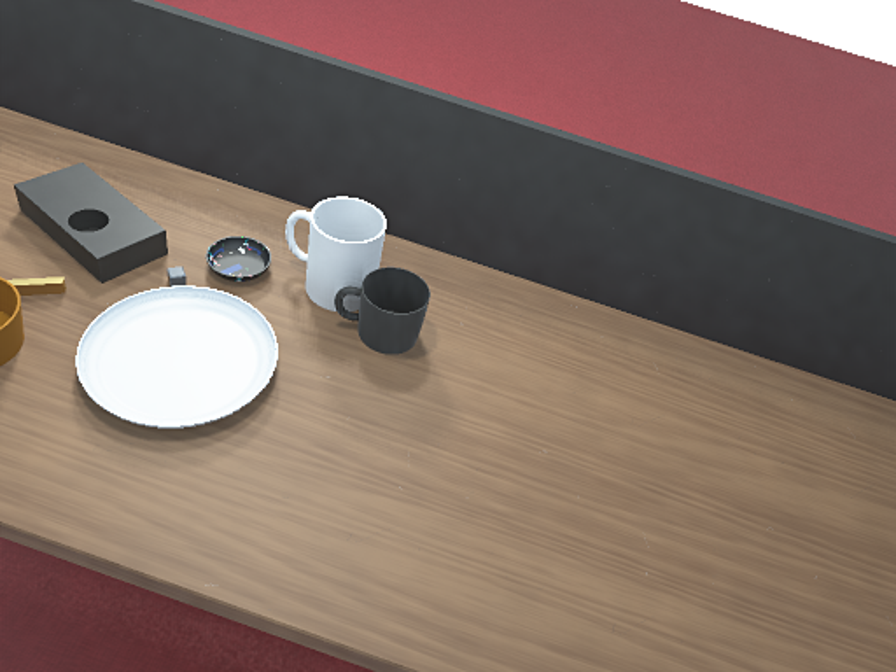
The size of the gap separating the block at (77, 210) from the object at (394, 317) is 231 mm.
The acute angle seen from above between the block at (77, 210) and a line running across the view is 39 deg.
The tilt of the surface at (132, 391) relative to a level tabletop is 0 deg.
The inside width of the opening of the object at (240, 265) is 75 mm.
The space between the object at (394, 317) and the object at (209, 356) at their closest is 79 mm.
